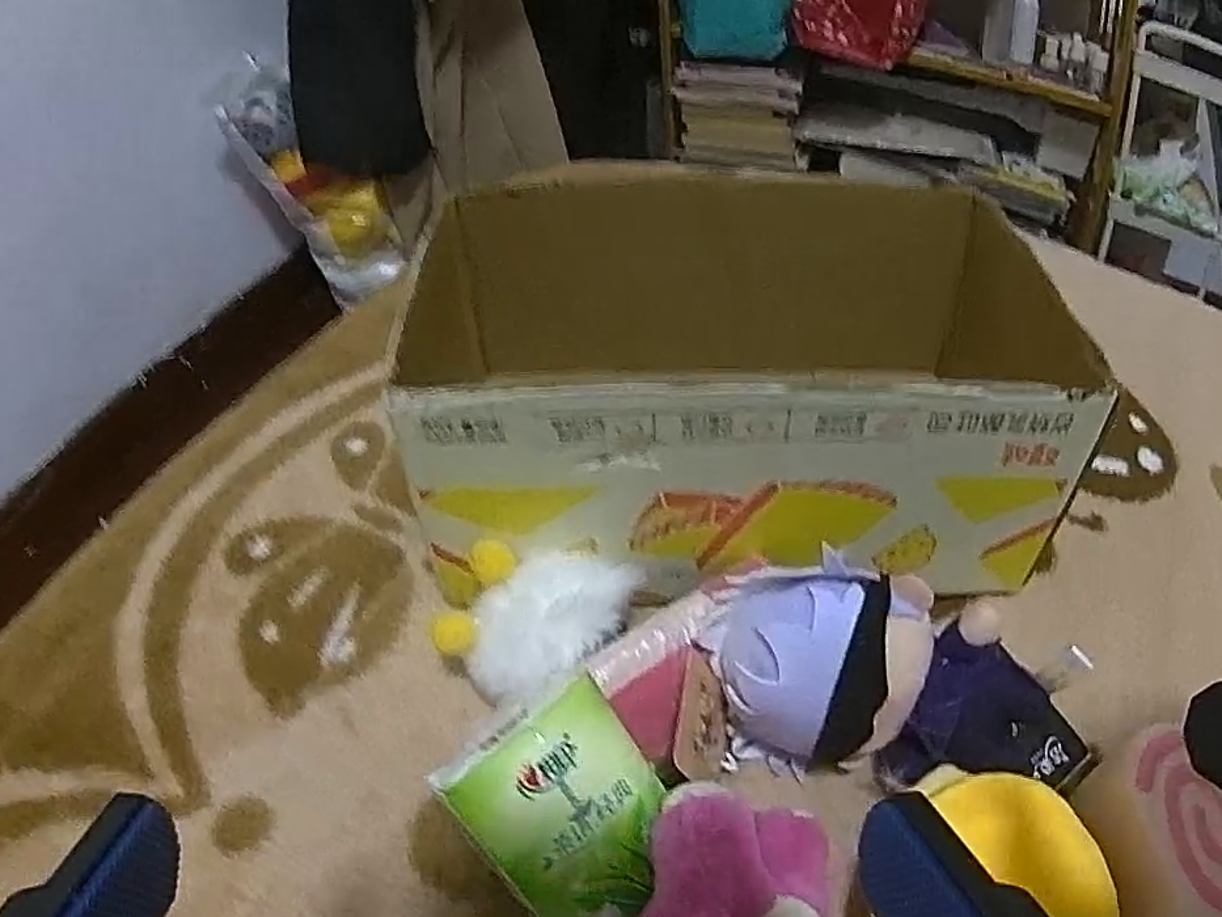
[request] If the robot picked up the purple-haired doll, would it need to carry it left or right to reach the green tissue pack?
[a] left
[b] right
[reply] [a]
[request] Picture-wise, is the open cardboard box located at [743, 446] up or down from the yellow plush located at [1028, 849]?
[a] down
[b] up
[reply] [b]
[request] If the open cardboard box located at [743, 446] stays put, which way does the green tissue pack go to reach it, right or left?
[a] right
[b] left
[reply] [a]
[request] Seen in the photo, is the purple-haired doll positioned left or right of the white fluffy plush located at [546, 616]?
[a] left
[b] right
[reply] [b]
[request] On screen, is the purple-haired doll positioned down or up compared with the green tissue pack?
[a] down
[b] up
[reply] [b]
